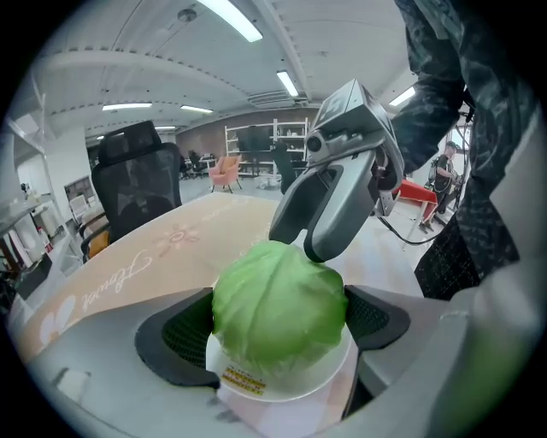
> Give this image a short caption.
Two grippers at a cabbage on a plate
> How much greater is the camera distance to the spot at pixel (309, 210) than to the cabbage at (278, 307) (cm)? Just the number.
7.6
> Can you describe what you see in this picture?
My gripper is holding a green cabbage over a white plate on a table with a floral cloth, while another gripper held by a person reaches in from above, in a large office-like room with chairs and shelves.
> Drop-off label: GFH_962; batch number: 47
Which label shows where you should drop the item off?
GFH_962
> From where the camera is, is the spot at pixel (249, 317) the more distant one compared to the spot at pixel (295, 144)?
no
